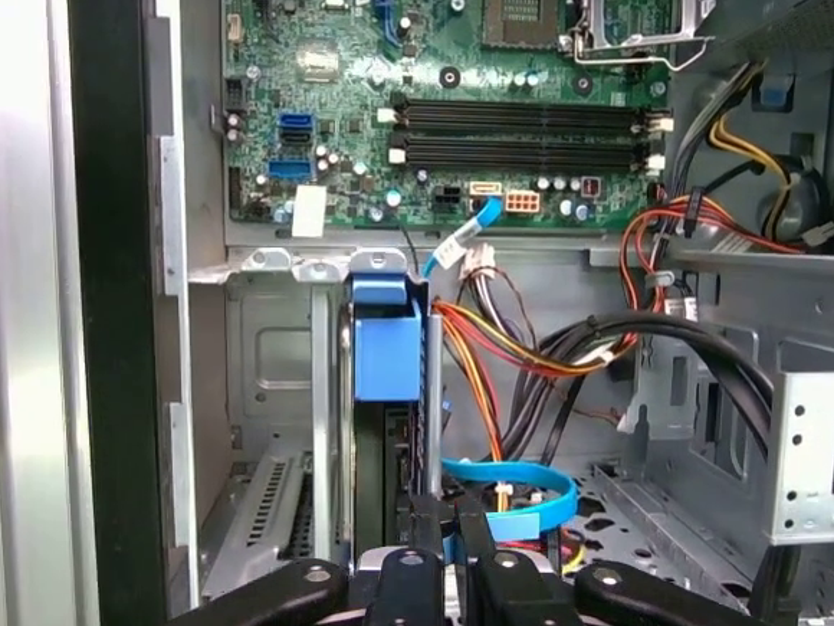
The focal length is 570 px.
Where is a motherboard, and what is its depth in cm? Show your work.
Location: (406, 81)
Opposite edges: (225, 88), (667, 88)
Apparent size = 667 − 225 = 442 px
Real size ≈ 24.4 cm
Distance from the camera = focal length × real size / apparent size = 570 × 24.4 / 442 = 31.5 cm
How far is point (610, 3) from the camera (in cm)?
31.3
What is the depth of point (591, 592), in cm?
10.3
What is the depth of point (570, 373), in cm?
27.8
